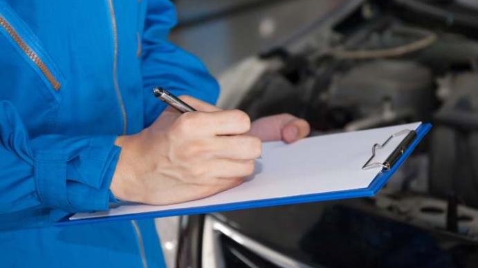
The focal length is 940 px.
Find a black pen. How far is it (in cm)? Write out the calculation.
Position in the image: (173, 101)
Endpoints: (153, 88), (261, 157)
Apparent size = √((261 - 153)² + (157 - 88)²) = 128 px
Actual size ≈ 10.0 cm
Depth = focal length × actual size / apparent size = 940 × 10.0 / 128 = 73.4 cm
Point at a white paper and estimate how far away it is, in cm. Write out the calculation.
Position in the image: (297, 169)
Endpoints: (70, 219), (418, 125)
Apparent size = √((418 - 70)² + (219 - 125)²) = 360 px
Actual size ≈ 29.4 cm
Depth = focal length × actual size / apparent size = 940 × 29.4 / 360 = 76.8 cm
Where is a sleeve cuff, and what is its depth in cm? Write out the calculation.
Position in the image: (77, 175)
Endpoints: (39, 197), (120, 149)
Apparent size = √((120 - 39)² + (197 - 149)²) = 94 px
Actual size ≈ 7.1 cm
Depth = focal length × actual size / apparent size = 940 × 7.1 / 94 = 71.0 cm
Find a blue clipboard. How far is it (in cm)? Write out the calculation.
Position in the image: (268, 203)
Endpoints: (55, 225), (426, 134)
Apparent size = √((426 - 55)² + (225 - 134)²) = 382 px
Actual size ≈ 28.0 cm
Depth = focal length × actual size / apparent size = 940 × 28.0 / 382 = 68.9 cm
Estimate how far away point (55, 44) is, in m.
0.769
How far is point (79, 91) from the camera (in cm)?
79.2
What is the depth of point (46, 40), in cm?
76.4
